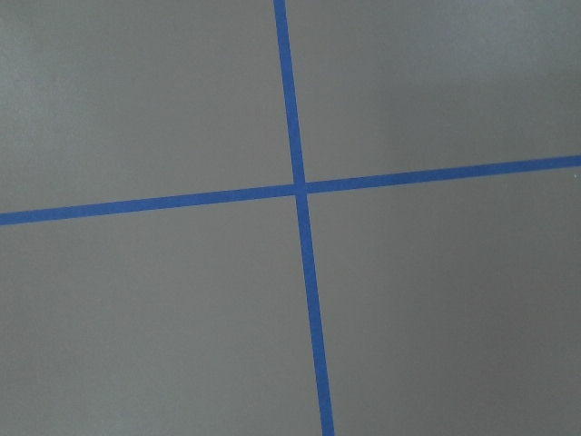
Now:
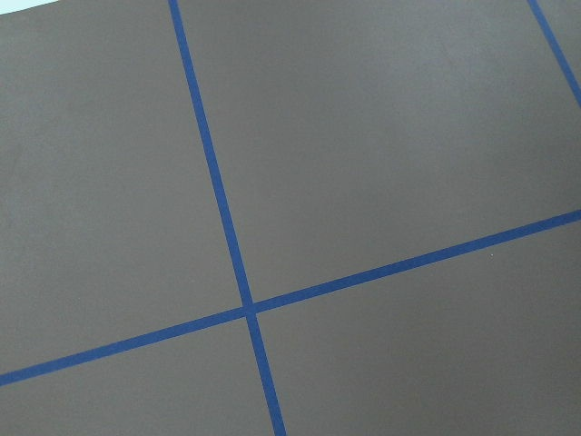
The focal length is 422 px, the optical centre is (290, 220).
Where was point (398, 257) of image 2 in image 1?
[469, 160]
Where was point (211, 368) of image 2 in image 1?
[251, 242]
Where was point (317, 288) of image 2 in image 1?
[377, 178]
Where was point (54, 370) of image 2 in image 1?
[77, 216]
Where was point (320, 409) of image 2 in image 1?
[359, 302]
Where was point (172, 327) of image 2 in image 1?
[213, 192]
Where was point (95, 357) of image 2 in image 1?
[125, 210]
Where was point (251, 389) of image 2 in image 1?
[290, 270]
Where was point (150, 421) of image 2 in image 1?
[178, 286]
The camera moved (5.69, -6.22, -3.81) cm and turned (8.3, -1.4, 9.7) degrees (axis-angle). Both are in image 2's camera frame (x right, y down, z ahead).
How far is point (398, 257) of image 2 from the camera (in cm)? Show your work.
Match in image 1: (469, 160)
Lens distortion: small
With the camera's turn undone = (469, 160) rotated by (-8.3, 1.4, -9.7) degrees = (471, 191)
Parallax in x = 471 - 398 = 73 px
Pixels from centre = 471 - 290 = 181 px
Depth = (focal length × move right - pixels from centre × move ahead) / parallax = (422 × 5.69 - 181 × (-3.81)) / 73 = (2401.18 - (-689.61)) / 73 = 3090.79 / 73 = 42.3 cm
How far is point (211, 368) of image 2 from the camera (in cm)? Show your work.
Match in image 1: (251, 242)
Lens distortion: small
With the camera's turn undone = (251, 242) rotated by (-8.3, 1.4, -9.7) degrees = (270, 309)
Parallax in x = 270 - 211 = 59 px
Pixels from centre = 270 - 290 = -20 px
Depth = (focal length × move right - pixels from centre × move ahead) / parallax = (422 × 5.69 - (-20) × (-3.81)) / 59 = (2401.18 - 76.2) / 59 = 2324.98 / 59 = 39.4 cm
